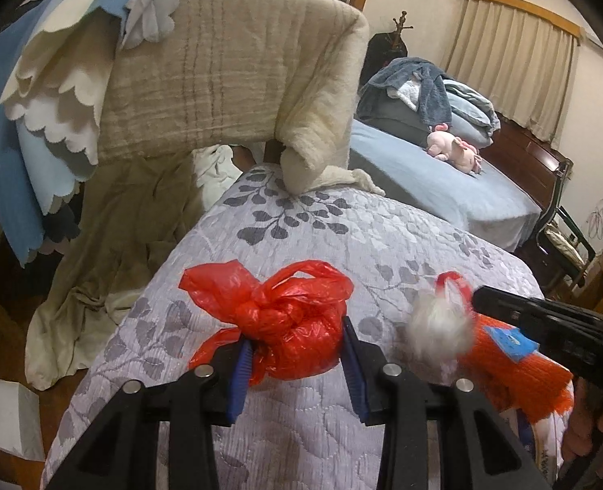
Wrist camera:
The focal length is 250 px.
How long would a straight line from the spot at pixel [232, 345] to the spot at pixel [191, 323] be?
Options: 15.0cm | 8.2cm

8.2cm

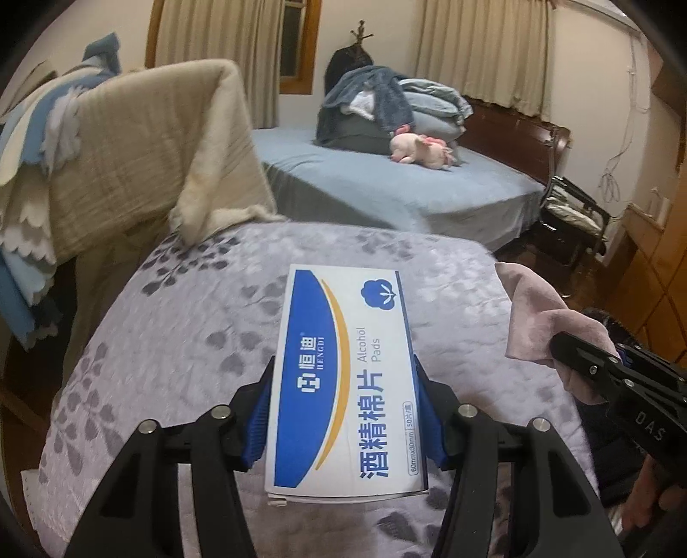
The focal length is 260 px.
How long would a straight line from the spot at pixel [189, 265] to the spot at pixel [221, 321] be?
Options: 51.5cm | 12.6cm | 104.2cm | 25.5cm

12.6cm

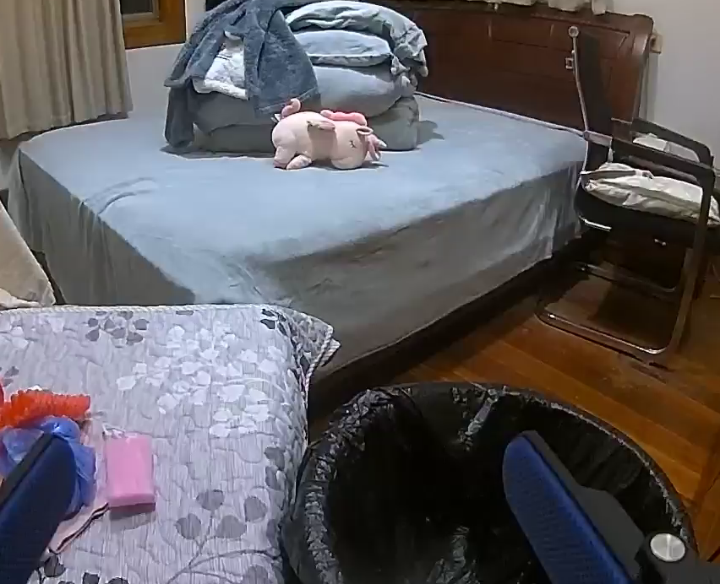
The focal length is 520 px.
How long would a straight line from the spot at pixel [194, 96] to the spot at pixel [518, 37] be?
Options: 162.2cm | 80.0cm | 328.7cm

162.2cm

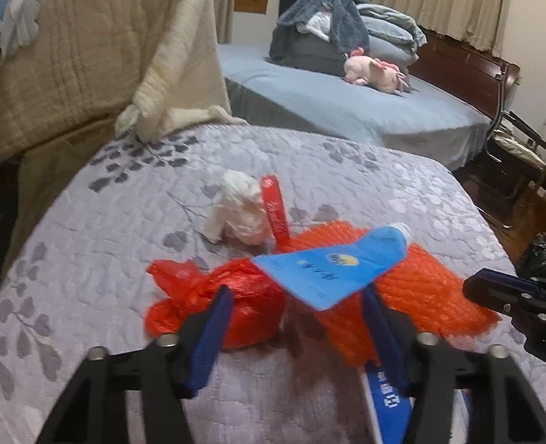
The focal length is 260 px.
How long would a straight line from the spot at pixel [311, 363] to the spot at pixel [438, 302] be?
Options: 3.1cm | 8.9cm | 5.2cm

8.9cm

